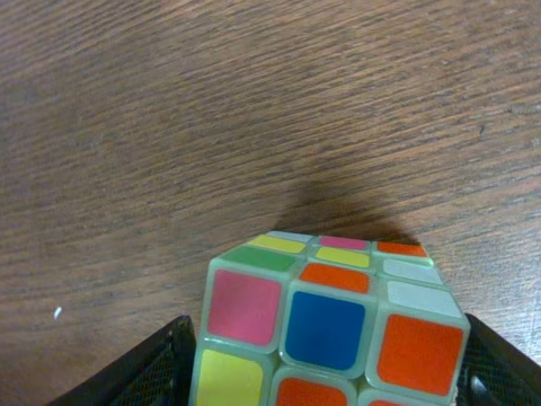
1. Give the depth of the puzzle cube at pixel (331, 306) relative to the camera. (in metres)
Around 0.074 m.
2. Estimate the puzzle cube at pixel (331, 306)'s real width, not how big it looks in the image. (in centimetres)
It measures about 1.8 cm.
